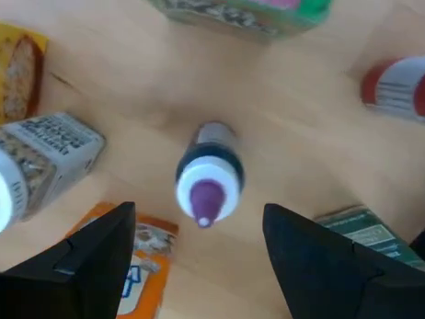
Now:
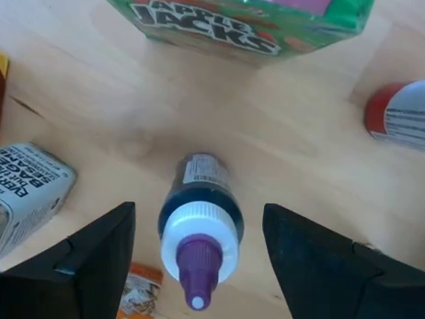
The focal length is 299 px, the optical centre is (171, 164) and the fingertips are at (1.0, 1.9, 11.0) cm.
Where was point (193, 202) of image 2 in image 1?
[204, 156]
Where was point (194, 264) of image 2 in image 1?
[203, 197]
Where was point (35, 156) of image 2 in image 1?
[71, 123]
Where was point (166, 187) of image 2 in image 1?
[182, 151]
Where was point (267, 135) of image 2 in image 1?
[272, 106]
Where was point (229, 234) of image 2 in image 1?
[233, 182]
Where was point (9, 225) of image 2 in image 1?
[56, 177]
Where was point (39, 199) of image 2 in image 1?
[76, 159]
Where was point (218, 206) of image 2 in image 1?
[224, 160]
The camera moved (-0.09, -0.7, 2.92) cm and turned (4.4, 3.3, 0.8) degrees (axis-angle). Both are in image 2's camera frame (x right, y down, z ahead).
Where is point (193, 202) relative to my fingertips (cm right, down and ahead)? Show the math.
Same point in image 1: (204, 156)
Lens distortion: small
Corrected for the turn = (204, 156) rotated by (-4.4, -3.3, -0.8) degrees = (187, 179)
Disparity in y = 179 - 202 = -23 px
Pixels from centre = 179 - 164 = 15 px
Depth = (focal length * move down - pixels from centre * move ahead) / disparity = (299 * (-0.7) - 15 * 2.92) / (-23) = (-209.3 - 43.8) / (-23) = -253.1 / (-23) = 11.0 cm
Right of the camera = (x - centre x) * depth / focal length = (193 - 171) * 11.0 / 299 = 0.8 cm
Down from the camera = (y - centre y) * depth / focal length = (202 - 164) * 11.0 / 299 = 1.4 cm
From the fingertips = (right, down, depth) - fingertips = (0.8, 1.4, 11.0) - (1.0, 1.9, 11.0) = (-0.2, -0.5, 0.0) cm
Between the fingers? yes
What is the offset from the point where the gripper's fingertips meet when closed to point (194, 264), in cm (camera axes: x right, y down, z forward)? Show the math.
Same point in image 1: (203, 197)
Lens distortion: small
Corrected for the turn = (203, 197) rotated by (-4.4, -3.3, -0.8) degrees = (187, 220)
Disparity in y = 220 - 264 = -44 px
Pixels from centre = 220 - 164 = 56 px
Depth = (focal length * move down - pixels from centre * move ahead) / disparity = (299 * (-0.7) - 56 * 2.92) / (-44) = (-209.3 - 163.52) / (-44) = -372.82 / (-44) = 8.5 cm
Right of the camera = (x - centre x) * depth / focal length = (194 - 171) * 8.5 / 299 = 0.7 cm
Down from the camera = (y - centre y) * depth / focal length = (264 - 164) * 8.5 / 299 = 2.8 cm
From the fingertips = (right, down, depth) - fingertips = (0.7, 2.8, 8.5) - (1.0, 1.9, 11.0) = (-0.3, 0.9, -2.5) cm
Between the fingers? maybe
